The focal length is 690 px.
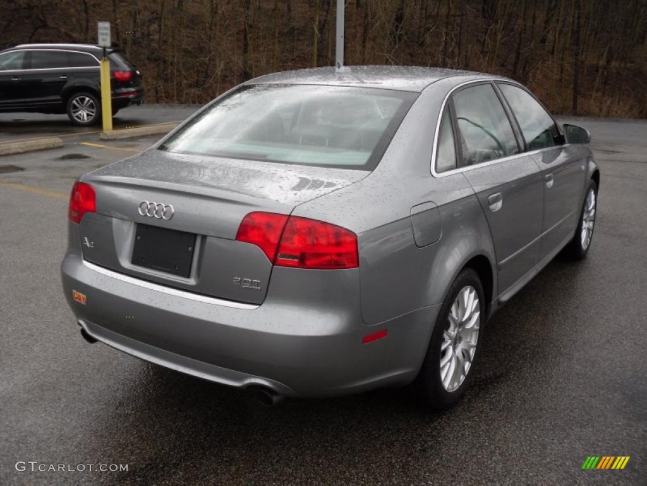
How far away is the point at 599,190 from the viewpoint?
9.47 metres

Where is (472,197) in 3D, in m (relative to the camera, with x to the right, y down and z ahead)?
(0.74, -0.23, 3.42)

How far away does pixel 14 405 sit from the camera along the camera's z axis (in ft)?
10.9

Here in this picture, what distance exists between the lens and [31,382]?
141 inches

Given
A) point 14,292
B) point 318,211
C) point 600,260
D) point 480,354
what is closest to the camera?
point 318,211

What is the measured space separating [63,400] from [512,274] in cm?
255

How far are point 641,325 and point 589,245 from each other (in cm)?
205

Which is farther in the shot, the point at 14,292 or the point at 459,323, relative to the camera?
the point at 14,292

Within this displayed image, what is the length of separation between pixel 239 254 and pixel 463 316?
1.29 meters

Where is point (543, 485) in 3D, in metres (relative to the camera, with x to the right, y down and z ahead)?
(0.89, 0.98, 2.78)

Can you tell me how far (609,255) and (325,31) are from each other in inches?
1023

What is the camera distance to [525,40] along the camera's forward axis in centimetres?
3148

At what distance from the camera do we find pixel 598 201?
8.74m

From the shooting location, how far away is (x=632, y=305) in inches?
194

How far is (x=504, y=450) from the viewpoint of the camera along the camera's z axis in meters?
3.02

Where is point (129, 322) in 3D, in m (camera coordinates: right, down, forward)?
(-0.84, 0.34, 2.96)

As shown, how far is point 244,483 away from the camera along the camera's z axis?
2779mm

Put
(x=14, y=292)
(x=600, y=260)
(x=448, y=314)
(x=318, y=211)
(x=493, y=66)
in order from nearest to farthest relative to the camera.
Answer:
(x=318, y=211)
(x=448, y=314)
(x=14, y=292)
(x=600, y=260)
(x=493, y=66)

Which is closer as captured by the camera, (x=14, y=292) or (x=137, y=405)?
(x=137, y=405)

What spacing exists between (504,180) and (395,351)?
1.40 metres

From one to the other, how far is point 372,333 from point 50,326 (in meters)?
2.48

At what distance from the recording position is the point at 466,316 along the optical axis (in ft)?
11.3

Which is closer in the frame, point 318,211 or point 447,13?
point 318,211
